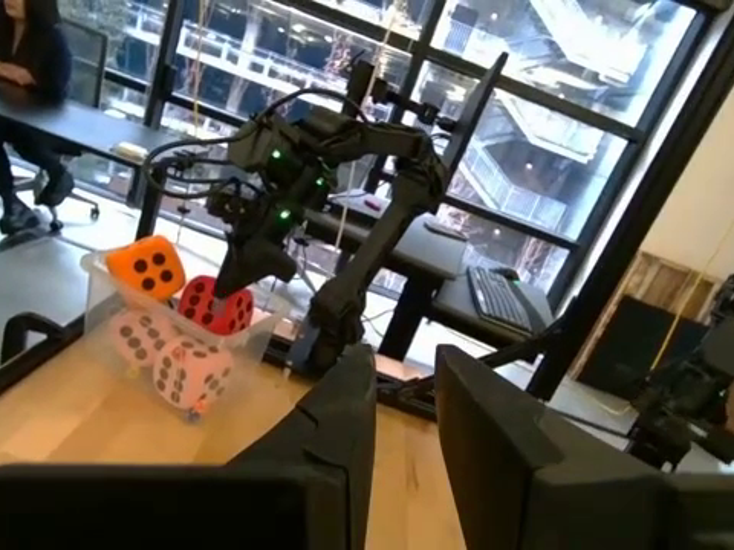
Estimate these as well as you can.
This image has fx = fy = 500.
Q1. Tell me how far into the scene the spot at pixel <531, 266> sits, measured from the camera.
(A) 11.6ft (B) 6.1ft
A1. A

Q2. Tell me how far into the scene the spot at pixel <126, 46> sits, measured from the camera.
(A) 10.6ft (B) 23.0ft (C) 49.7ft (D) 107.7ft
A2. A

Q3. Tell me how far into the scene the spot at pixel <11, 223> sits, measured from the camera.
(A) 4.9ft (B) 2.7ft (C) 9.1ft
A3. C

